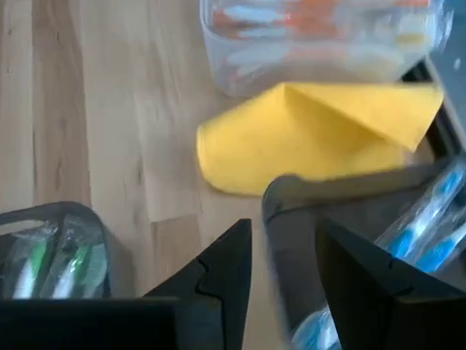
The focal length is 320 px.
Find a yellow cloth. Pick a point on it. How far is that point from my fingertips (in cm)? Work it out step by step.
Where the fingertips would meet: at (288, 229), depth ≈ 10.9 cm
Yellow cloth: at (317, 131), depth ≈ 29.2 cm
Ahead = object depth - fingertip depth = 29.2 - 10.9 = 18.3 cm
Right of the fingertips ≈ 4.5 cm
Down from the fingertips ≈ -5.9 cm
Straight-line distance = √(ahead² + right² + down²) = √(18.3² + 4.5² + (-5.9)²) = 19.7 cm
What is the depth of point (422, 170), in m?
0.273
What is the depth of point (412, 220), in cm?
24.7
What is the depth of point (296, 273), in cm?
25.7
